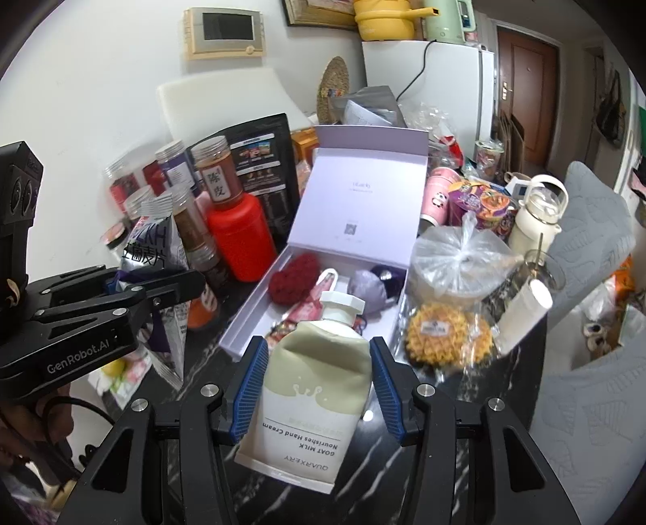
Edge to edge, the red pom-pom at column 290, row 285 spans 6 centimetres.
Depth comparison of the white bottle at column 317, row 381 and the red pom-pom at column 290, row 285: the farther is the red pom-pom.
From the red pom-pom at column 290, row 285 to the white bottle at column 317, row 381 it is 29 centimetres.
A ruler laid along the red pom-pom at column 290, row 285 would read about 10 centimetres.
